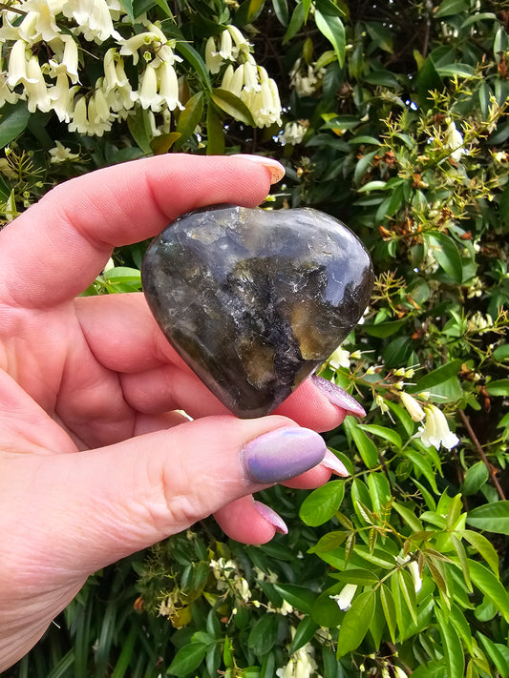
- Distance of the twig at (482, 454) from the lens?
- 369 mm
